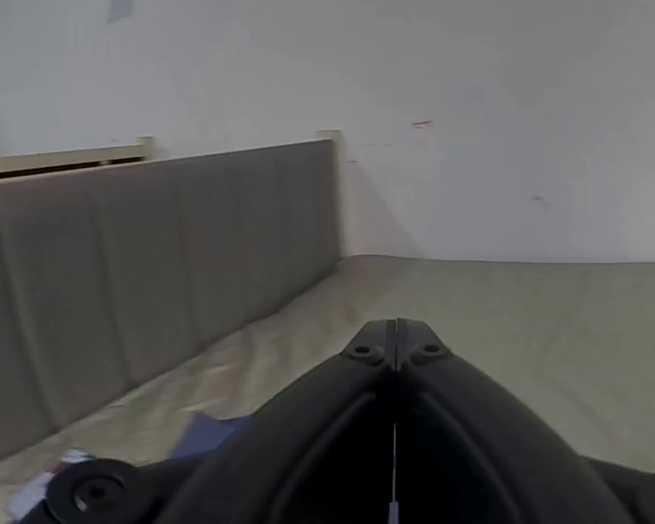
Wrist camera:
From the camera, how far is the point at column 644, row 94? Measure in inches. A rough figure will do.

approx. 33 inches

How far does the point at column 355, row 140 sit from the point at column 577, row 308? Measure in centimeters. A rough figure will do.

approx. 79 centimeters

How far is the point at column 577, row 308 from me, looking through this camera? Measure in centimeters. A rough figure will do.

approx. 80 centimeters

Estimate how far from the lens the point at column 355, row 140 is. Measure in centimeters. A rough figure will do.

approx. 126 centimeters

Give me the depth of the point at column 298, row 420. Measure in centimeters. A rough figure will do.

approx. 8 centimeters

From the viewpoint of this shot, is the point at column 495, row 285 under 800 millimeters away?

no

